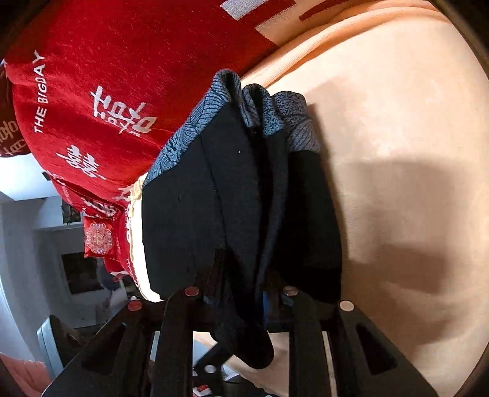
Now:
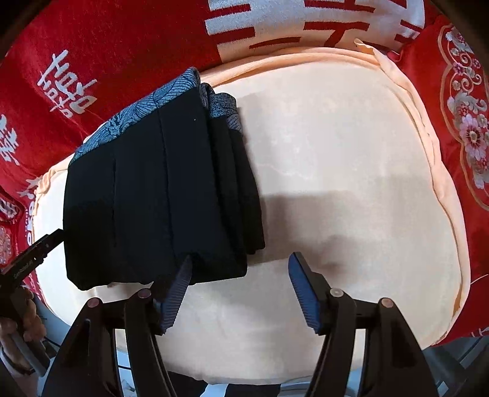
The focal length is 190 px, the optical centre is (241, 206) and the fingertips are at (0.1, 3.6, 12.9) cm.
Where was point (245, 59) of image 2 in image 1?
[305, 34]
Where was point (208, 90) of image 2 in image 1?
[258, 93]
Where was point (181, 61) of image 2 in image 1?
[223, 61]
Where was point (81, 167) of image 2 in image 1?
[150, 194]
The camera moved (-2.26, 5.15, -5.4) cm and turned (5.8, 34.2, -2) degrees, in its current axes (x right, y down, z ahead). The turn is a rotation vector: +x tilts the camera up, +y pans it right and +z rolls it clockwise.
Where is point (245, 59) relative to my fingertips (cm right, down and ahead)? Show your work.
Match in image 1: (305, 34)
Lens distortion: too large to triangulate
Depth by eye ≈ 21.2 cm
Right of the camera ≈ 0.6 cm
Down from the camera ≈ -21.3 cm
From the fingertips = (right, down, depth) − fingertips = (0.6, -21.3, 21.2) − (0.1, 3.6, 12.9) = (0.5, -24.9, 8.3) cm
Would closing now pinch that exact spot? no
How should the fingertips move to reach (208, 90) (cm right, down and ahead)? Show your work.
Match in image 1: (258, 93)
Lens distortion: too large to triangulate
Depth by eye ≈ 16.2 cm
Right of the camera ≈ -3.3 cm
Down from the camera ≈ -11.7 cm
From the fingertips = (right, down, depth) − fingertips = (-3.3, -11.7, 16.2) − (0.1, 3.6, 12.9) = (-3.4, -15.3, 3.3) cm
Would closing now pinch that exact spot? no
